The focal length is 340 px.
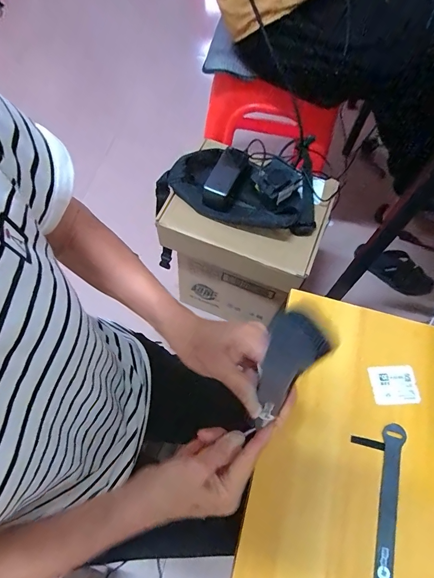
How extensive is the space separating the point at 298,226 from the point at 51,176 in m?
0.505

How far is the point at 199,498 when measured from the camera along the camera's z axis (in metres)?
0.252

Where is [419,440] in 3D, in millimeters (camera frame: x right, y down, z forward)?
(247, 186, 391)

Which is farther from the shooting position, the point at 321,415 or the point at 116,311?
the point at 116,311

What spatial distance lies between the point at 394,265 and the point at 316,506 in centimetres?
100.2

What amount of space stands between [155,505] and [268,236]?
567 mm

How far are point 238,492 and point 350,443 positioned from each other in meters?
0.188

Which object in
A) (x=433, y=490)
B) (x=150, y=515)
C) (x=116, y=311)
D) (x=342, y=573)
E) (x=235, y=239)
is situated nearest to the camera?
(x=150, y=515)

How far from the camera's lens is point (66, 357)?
26.5cm

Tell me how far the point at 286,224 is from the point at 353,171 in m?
0.573

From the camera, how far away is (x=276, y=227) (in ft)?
2.339

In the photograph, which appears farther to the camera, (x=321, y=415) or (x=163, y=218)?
(x=163, y=218)

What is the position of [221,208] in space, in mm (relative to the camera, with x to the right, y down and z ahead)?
(8, -162, 740)

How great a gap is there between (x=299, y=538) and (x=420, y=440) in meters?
0.189

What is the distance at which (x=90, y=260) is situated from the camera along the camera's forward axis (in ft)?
1.203

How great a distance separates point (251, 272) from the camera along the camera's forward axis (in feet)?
2.345

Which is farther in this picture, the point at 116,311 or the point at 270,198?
the point at 270,198

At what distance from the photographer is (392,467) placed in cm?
37.3

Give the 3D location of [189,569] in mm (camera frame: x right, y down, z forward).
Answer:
(-62, 637, 674)

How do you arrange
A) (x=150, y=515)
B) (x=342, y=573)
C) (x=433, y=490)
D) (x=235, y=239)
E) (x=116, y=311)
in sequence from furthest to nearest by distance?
1. (x=235, y=239)
2. (x=116, y=311)
3. (x=433, y=490)
4. (x=342, y=573)
5. (x=150, y=515)

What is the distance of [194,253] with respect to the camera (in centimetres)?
74.5

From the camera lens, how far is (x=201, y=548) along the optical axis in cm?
39.5

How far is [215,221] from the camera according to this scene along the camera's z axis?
28.72 inches
